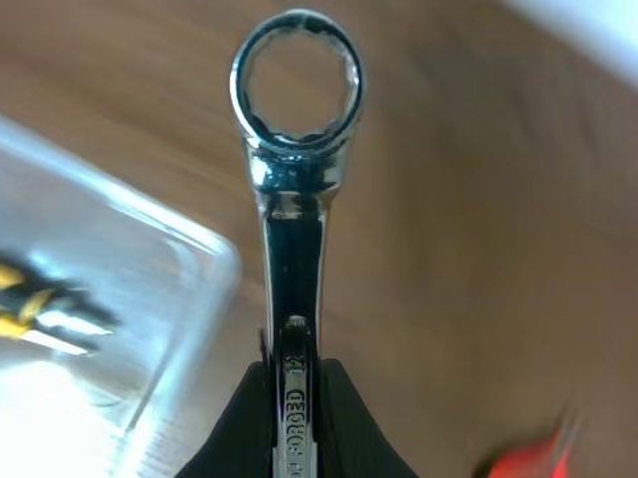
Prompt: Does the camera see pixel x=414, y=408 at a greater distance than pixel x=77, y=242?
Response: Yep

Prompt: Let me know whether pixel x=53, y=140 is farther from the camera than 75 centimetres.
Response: Nope

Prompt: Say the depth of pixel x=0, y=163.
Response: 30.9 centimetres

